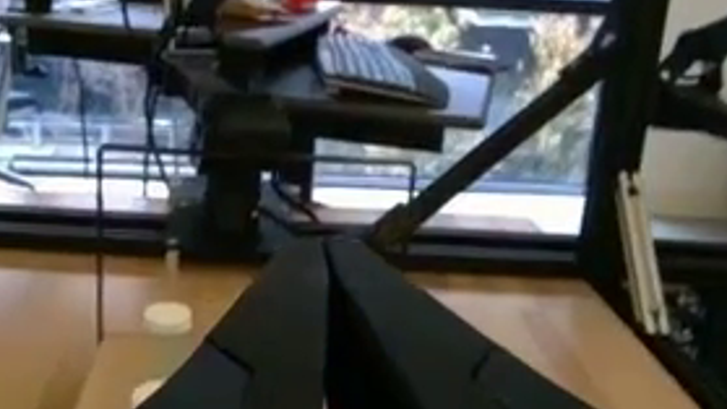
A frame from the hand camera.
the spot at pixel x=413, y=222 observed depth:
84 cm
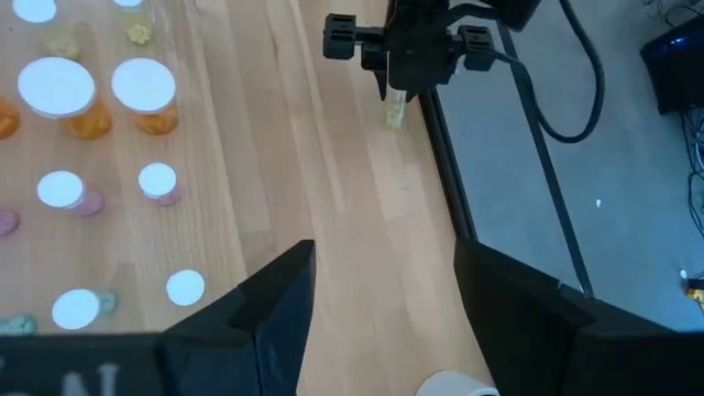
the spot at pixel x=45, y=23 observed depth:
27 cm
